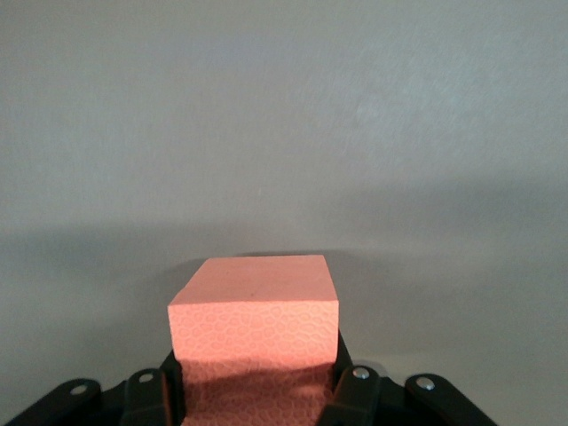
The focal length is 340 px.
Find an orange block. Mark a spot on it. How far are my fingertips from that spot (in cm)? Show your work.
Where the fingertips would meet: at (263, 339), depth ≈ 16.4 cm
Orange block: at (255, 319), depth ≈ 11.9 cm
Ahead = object depth − fingertip depth = 11.9 − 16.4 = -4.5 cm
Right of the fingertips ≈ 0.0 cm
Down from the fingertips ≈ -2.3 cm
Total distance = √(ahead² + right² + down²) = √((-4.5)² + 0.0² + (-2.3)²) = 5.1 cm
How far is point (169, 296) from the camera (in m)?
0.206
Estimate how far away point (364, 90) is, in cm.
19.3
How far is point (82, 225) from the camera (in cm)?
19.8
